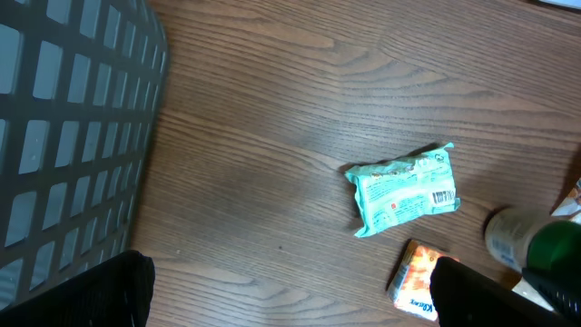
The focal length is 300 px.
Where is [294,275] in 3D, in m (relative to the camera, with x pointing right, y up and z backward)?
(0.003, -0.131, -0.346)

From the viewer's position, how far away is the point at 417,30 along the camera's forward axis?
0.320 m

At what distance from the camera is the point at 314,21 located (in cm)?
31.6

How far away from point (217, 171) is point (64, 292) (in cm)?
26.9

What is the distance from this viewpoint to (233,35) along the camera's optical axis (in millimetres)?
316

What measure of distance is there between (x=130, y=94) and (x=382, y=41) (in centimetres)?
25.6

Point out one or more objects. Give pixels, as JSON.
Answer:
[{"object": "dark mesh basket", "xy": [73, 118]}]

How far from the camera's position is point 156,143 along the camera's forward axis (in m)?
0.326

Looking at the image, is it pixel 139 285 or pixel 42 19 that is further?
pixel 42 19

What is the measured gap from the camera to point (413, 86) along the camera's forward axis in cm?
32.6

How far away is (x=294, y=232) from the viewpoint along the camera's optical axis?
340 millimetres

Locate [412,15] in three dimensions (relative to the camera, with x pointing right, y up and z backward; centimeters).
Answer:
(13.1, 16.2, -31.8)

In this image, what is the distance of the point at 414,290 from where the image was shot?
324mm

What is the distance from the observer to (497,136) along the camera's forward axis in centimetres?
33.4

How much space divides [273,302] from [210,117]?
8.93 inches

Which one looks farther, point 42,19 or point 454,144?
point 454,144

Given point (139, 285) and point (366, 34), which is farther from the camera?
point (366, 34)

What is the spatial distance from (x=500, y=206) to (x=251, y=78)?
323 mm
